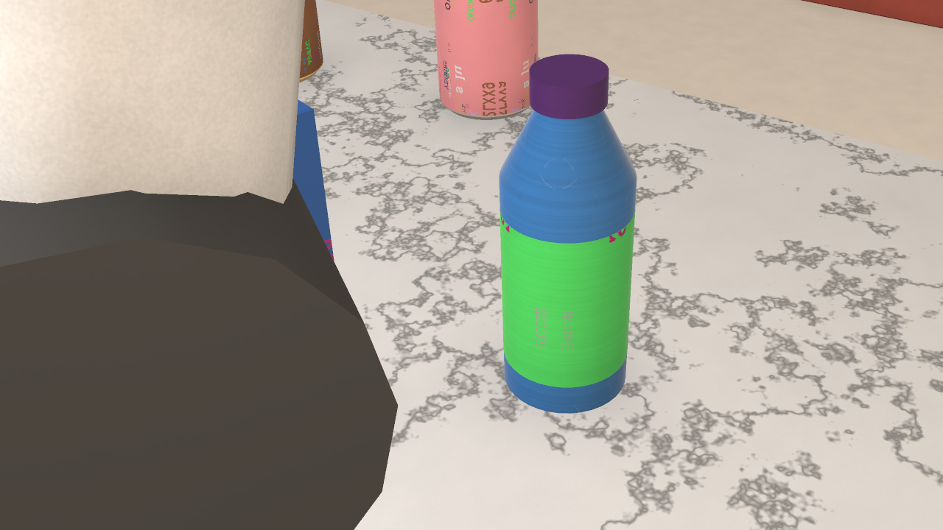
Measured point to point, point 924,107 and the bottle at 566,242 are 2.234 m apart.
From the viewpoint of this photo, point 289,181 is 0.220 m away.
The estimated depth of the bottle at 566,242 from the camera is 0.418 m.
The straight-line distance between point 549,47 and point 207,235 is 2.648 m.
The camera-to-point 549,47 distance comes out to 2.754 m.
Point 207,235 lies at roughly 0.176 m from the camera.
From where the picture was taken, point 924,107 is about 2.402 m away.
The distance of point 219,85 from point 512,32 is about 0.505 m.
